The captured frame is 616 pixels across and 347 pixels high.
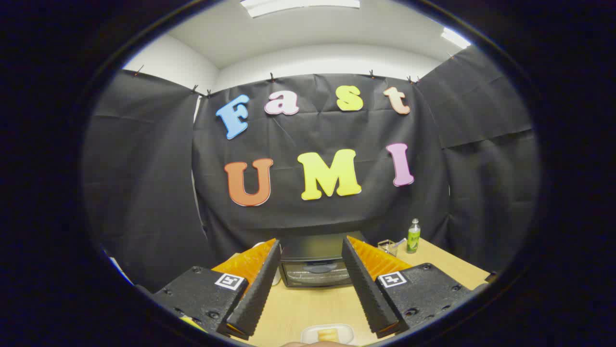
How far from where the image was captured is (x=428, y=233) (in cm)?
85.8

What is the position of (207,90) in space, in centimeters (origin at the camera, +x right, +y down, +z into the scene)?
(-88.8, -86.5, 90.0)

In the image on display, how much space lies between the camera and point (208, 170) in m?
0.874

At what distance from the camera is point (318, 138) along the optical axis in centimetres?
91.7

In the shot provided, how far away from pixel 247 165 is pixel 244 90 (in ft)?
2.272

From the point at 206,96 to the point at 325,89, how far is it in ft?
3.201

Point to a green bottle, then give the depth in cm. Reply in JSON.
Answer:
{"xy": [414, 236], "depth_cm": 55.5}

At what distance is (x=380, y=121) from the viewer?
3.018ft

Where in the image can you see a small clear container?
(386,246)

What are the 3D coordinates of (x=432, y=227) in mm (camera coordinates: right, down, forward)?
(894, 405, 858)

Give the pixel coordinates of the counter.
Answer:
(308, 303)

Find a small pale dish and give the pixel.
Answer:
(308, 332)

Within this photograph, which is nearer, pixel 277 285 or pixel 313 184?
pixel 277 285

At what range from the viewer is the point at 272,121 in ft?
3.035

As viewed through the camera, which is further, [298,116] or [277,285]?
[298,116]

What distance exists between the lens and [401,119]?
926 millimetres

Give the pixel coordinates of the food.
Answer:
(328, 334)

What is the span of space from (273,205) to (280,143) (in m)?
0.421

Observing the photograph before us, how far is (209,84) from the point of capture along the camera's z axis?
0.932 meters

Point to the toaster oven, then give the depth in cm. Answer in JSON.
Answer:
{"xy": [315, 265], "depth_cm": 42.4}

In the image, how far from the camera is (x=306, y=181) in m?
0.896

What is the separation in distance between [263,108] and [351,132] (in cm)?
61.0
